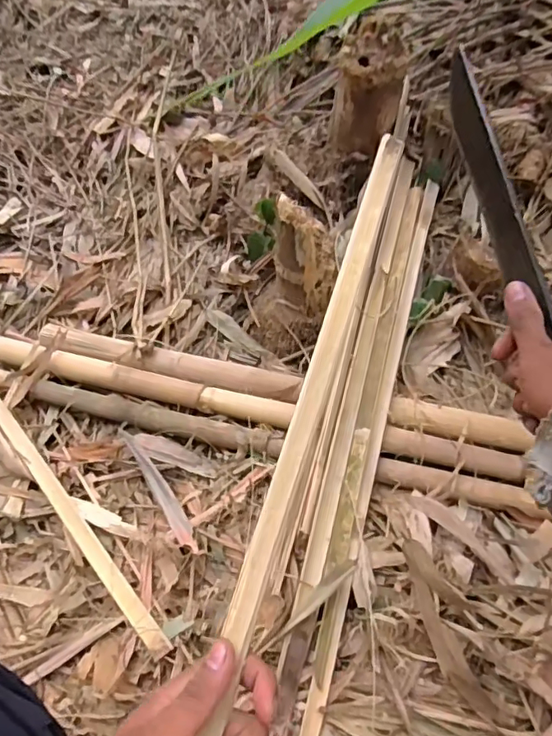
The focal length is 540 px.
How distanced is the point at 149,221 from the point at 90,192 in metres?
0.211

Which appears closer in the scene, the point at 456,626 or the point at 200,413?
the point at 456,626

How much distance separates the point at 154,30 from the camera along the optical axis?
184.2cm

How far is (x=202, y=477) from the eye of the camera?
0.819m

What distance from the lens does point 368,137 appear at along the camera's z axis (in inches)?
39.41

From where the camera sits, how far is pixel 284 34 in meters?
1.517

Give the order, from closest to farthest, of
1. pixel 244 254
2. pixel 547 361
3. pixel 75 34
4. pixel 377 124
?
pixel 547 361
pixel 377 124
pixel 244 254
pixel 75 34

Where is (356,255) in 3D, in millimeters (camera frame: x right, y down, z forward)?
(58, -81, 389)

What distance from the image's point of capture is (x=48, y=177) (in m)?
1.328

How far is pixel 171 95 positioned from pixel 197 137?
0.200m

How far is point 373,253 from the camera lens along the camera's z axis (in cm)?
91.8

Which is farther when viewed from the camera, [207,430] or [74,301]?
[74,301]

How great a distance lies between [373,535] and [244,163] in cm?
93.4

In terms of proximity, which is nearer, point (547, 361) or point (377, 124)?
point (547, 361)

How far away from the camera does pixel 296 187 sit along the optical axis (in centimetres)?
109.5

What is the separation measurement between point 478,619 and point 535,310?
1.508 ft

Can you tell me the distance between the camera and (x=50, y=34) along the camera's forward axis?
175.5 cm

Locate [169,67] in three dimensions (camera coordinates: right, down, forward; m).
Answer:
(-0.300, -0.852, 1.549)

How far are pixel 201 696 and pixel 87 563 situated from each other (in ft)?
1.700

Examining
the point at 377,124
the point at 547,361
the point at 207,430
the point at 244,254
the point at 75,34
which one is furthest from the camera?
the point at 75,34

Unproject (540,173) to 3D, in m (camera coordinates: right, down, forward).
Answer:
(0.488, -0.359, 0.994)

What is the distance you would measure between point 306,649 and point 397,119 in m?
0.929

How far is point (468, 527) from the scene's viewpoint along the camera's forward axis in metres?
0.752
